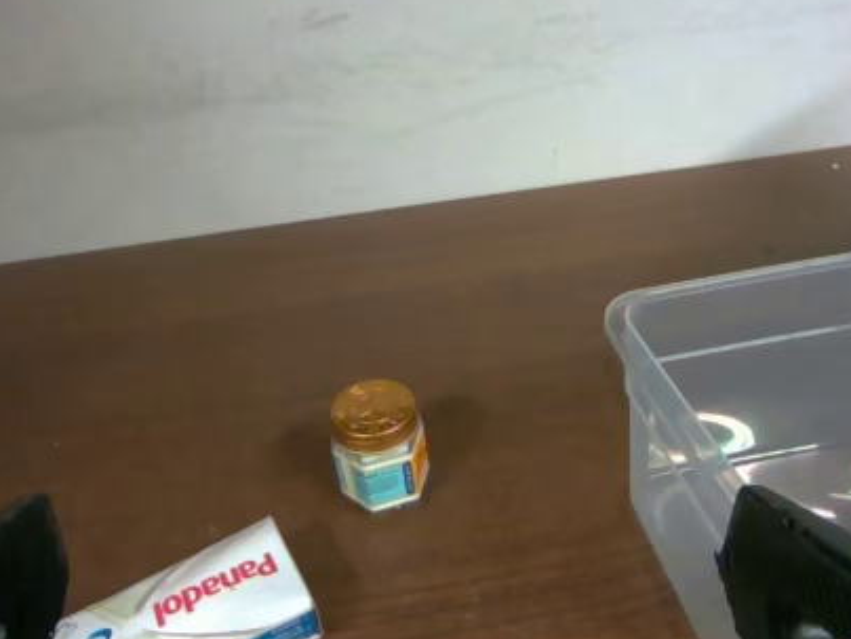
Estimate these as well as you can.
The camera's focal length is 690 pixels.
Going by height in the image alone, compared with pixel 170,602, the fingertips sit higher.
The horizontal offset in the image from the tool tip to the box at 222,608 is 7 cm to the left.
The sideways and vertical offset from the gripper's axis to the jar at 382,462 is 1 cm to the left and 13 cm down.
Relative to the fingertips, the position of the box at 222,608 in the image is lower.
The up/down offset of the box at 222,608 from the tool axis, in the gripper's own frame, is 15 cm down.
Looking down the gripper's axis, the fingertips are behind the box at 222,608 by 11 cm.
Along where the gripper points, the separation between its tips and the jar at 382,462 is 17 cm.
